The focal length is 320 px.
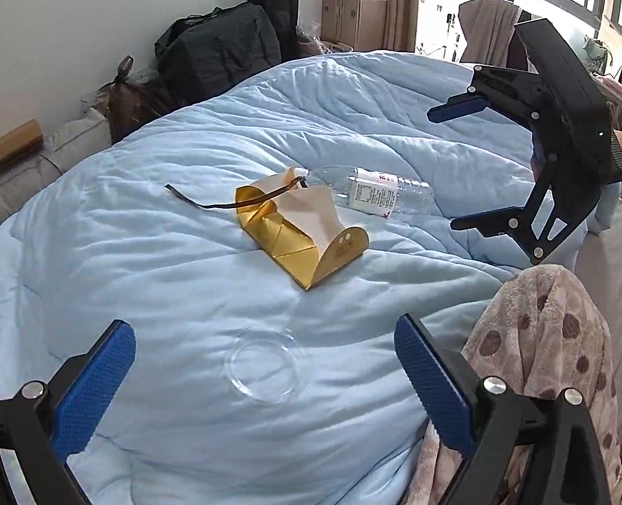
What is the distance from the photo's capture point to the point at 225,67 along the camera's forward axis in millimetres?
1059

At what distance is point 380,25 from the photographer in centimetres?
165.7

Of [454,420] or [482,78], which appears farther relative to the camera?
[482,78]

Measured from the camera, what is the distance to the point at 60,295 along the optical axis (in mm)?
275

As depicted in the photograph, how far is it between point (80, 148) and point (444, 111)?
0.949 meters

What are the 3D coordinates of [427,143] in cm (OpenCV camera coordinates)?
(20.4, -18.0, 50.1)

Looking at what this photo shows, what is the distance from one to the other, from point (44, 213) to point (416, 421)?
548mm

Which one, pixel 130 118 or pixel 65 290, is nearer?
pixel 65 290

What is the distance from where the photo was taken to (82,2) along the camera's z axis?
635 mm

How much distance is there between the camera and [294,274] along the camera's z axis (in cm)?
32.1

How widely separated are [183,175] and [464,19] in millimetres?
1482

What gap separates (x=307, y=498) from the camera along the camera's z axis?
0.219 metres

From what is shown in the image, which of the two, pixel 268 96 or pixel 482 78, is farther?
pixel 268 96

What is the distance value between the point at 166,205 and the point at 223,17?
1.082 meters

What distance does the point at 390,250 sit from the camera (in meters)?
0.394

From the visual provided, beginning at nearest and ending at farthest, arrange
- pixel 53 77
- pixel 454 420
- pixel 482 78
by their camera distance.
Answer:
pixel 454 420 → pixel 482 78 → pixel 53 77

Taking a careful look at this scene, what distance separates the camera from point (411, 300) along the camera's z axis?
0.345 metres

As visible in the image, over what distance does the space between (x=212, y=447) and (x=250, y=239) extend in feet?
0.704

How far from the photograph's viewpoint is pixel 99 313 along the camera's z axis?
259 mm

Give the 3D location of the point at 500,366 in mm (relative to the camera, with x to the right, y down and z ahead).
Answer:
(175, 104, 243)

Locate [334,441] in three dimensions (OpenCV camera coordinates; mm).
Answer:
(25, 160, 238)

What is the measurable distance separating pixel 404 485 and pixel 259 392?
0.531 ft

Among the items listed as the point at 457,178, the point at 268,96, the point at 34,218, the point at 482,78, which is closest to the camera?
the point at 482,78
